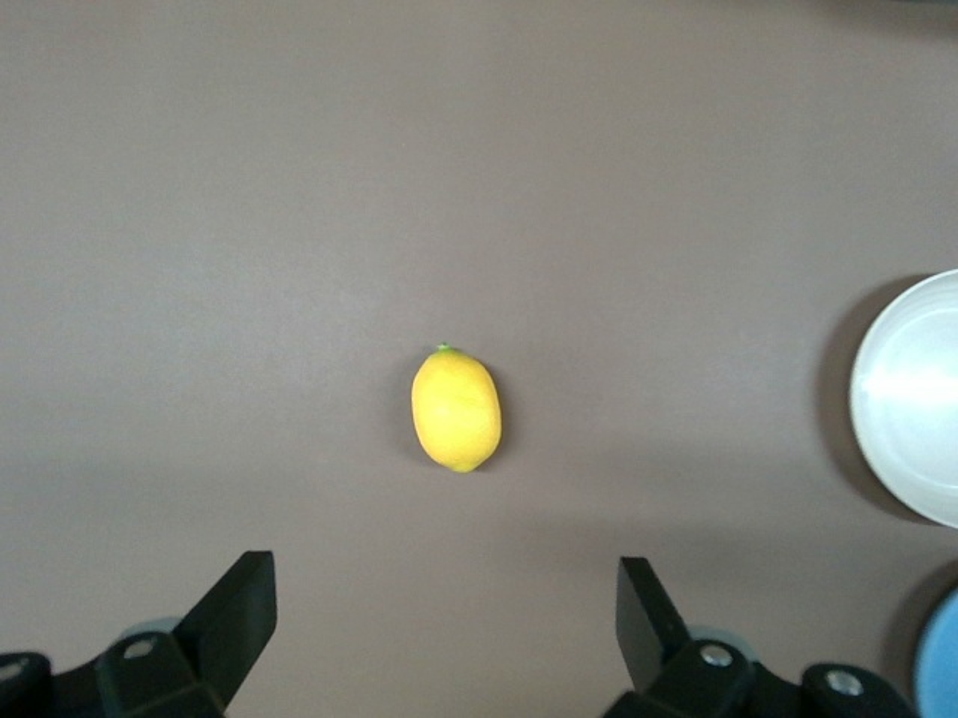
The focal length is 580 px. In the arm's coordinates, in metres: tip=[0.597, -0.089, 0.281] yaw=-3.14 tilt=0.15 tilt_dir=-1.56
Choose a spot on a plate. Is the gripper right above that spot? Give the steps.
Plate: pixel (906, 362)
Spot straight below the gripper: (472, 469)
Gap right in the image ≈ 0.335 m
Gap up in the image ≈ 0.076 m
Image right, in the arm's axes = (cos(yaw), sin(yaw)) = (cos(-3.14), sin(-3.14)) = (-1.000, -0.002)
Image up, in the arm's axes = (-sin(yaw), cos(yaw)) = (0.002, -1.000)
Move = gap right × image right + gap up × image up = 0.335 × (-1.000, -0.002) + 0.076 × (0.002, -1.000) = (-0.335, -0.077) m
Target = tip + move = (0.597, -0.089) + (-0.335, -0.077) = (0.262, -0.166) m
Length of the move = √((-0.335)² + (-0.077)²) = 0.344 m
Lined up (within 0.02 m)? 0.344 ≥ 0.02, so no
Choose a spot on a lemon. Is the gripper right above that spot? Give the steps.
Lemon: pixel (457, 418)
Spot straight below the gripper: (472, 469)
Gap right in the image ≈ -0.008 m
Gap up in the image ≈ 0.041 m
Image right, in the arm's axes = (cos(yaw), sin(yaw)) = (cos(-3.14), sin(-3.14)) = (-1.000, -0.002)
Image up, in the arm's axes = (-sin(yaw), cos(yaw)) = (0.002, -1.000)
Move = gap right × image right + gap up × image up = -0.008 × (-1.000, -0.002) + 0.041 × (0.002, -1.000) = (0.008, -0.041) m
Target = tip + move = (0.597, -0.089) + (0.008, -0.041) = (0.605, -0.130) m
Length of the move = √(0.008² + (-0.041)²) = 0.042 m
Lined up (within 0.02 m)? 0.042 ≥ 0.02, so no
